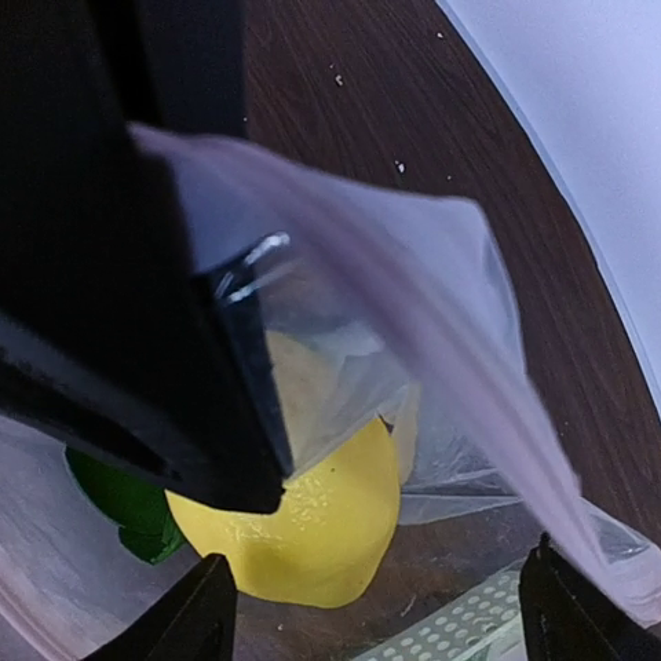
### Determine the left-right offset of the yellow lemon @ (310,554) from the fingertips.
Left 1.8 centimeters.

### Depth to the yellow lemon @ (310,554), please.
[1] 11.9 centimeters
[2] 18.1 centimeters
[1]

